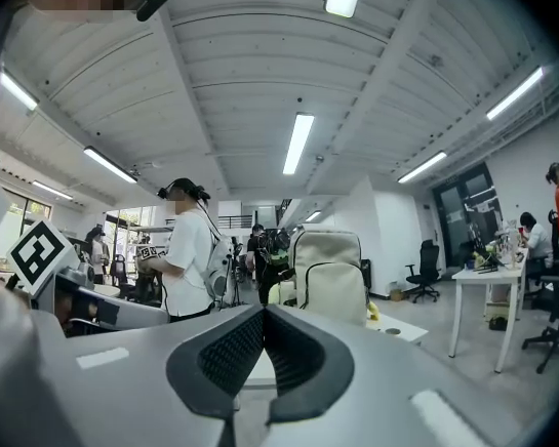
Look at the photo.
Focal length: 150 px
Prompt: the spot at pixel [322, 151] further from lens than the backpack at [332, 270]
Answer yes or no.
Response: Yes.

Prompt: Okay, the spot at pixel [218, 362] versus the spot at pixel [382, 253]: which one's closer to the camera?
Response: The spot at pixel [218, 362], by the look of it.

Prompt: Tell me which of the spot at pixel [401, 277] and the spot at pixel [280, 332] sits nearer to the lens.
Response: The spot at pixel [280, 332].

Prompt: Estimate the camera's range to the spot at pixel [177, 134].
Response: Depth: 1.87 meters.

